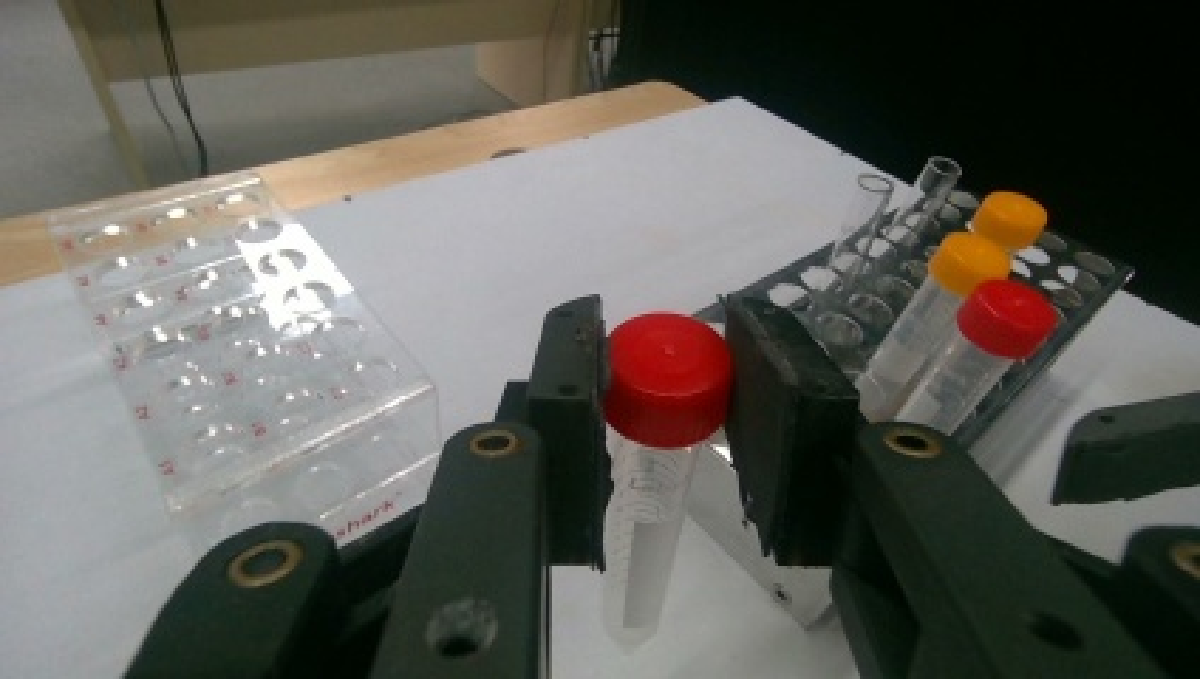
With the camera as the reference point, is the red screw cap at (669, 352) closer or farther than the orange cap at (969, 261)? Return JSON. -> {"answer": "closer"}
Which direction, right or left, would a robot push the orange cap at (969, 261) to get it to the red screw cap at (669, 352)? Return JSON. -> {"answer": "left"}
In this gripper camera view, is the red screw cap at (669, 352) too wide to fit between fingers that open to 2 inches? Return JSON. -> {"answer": false}
